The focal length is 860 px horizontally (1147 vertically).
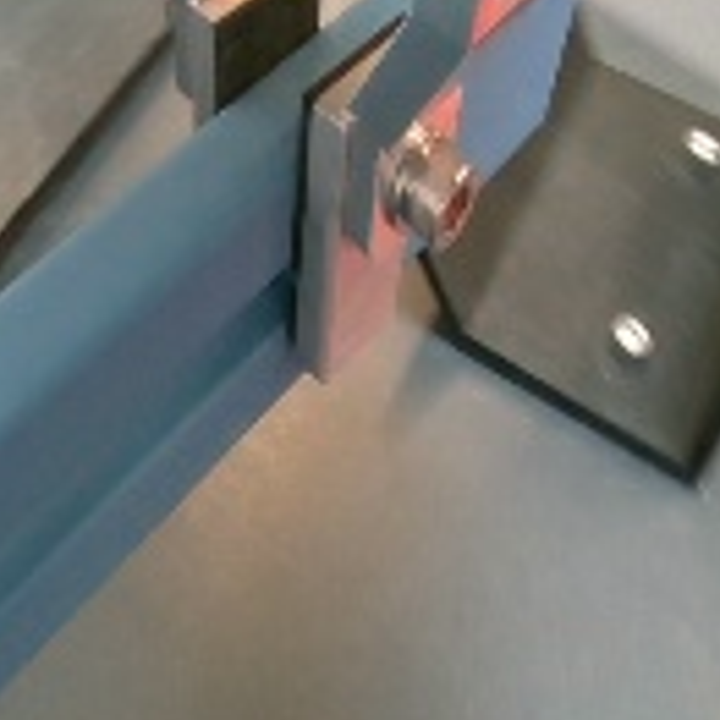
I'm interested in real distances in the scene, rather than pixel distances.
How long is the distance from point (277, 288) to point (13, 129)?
189 millimetres

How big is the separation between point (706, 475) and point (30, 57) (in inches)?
9.71

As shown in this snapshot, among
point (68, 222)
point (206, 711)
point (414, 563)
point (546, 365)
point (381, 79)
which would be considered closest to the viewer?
point (381, 79)

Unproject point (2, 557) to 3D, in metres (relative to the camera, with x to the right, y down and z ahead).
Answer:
(-0.052, 0.021, 0.119)

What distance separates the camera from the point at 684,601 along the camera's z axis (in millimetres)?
254

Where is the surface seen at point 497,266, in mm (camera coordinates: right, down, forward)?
(44, -23, 298)

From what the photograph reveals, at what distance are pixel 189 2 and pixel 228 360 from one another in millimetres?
42

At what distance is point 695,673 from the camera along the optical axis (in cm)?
24.4

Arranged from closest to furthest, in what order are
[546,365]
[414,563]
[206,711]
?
1. [206,711]
2. [414,563]
3. [546,365]

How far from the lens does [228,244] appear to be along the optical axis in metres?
0.125

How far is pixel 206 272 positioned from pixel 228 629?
0.436ft

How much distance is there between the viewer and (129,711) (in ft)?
0.730

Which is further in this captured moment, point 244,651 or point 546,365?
point 546,365

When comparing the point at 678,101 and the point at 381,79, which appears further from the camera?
the point at 678,101

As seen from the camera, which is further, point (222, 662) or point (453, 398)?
point (453, 398)

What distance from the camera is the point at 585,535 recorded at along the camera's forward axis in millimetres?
261

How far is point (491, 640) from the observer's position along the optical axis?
0.797ft

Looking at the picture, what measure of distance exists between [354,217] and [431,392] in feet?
0.514

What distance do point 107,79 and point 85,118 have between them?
16mm

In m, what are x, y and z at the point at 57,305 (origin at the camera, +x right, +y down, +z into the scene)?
(-0.039, -0.005, 0.108)

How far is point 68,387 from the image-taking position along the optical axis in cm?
10.5

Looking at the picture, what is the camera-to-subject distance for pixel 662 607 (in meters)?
0.253

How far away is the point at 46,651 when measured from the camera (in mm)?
228
